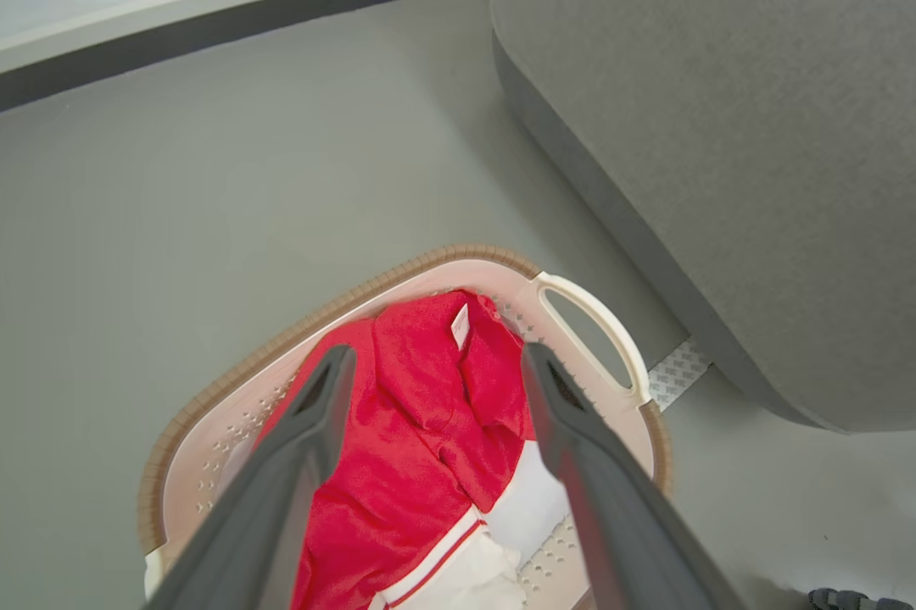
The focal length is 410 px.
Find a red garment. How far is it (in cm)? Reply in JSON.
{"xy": [438, 422], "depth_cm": 28.1}
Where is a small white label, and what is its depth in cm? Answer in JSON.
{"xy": [460, 324], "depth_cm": 33.3}
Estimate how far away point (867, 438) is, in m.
0.48
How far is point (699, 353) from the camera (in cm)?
48.0
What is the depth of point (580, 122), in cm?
39.6
